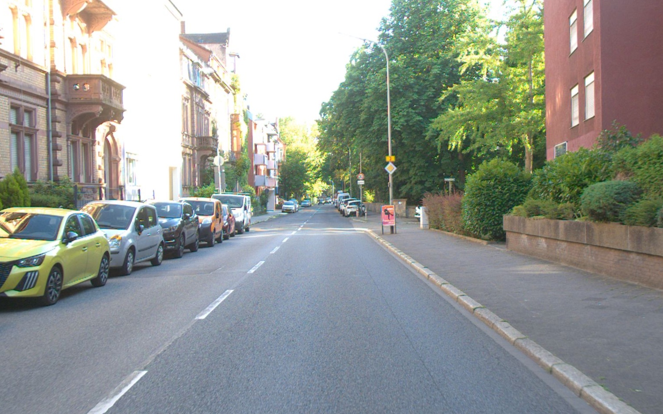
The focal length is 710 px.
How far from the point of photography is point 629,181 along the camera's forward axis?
12095mm

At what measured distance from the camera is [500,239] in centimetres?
2331

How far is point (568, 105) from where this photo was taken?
95.7 ft

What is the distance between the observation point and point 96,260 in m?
13.4

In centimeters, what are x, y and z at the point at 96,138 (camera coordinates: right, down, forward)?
(-980, -272, 2976)

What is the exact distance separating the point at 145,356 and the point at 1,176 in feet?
53.1

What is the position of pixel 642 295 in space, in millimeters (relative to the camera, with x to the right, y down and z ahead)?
(4495, 1223, 10215)

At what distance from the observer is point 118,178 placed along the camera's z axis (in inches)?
1344

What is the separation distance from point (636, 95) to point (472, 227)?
655 cm

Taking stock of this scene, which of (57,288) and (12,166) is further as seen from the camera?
(12,166)

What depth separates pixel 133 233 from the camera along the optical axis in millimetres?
16389

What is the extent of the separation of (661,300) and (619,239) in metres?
2.73

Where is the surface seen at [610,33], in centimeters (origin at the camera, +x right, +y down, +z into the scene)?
(894, -531, 2259)

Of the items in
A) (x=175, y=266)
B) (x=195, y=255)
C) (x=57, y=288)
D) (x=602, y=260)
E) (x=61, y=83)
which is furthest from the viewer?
(x=61, y=83)

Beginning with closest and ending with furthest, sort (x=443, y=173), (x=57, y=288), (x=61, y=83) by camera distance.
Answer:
(x=57, y=288) → (x=61, y=83) → (x=443, y=173)

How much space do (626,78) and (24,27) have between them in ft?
65.5

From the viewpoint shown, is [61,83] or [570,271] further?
[61,83]

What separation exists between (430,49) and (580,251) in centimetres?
4307

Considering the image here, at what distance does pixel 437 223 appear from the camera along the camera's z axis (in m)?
32.5

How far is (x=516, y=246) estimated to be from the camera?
62.9 feet

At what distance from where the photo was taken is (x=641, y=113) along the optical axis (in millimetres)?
22505

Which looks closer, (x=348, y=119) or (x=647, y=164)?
(x=647, y=164)

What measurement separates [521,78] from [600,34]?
68.0ft
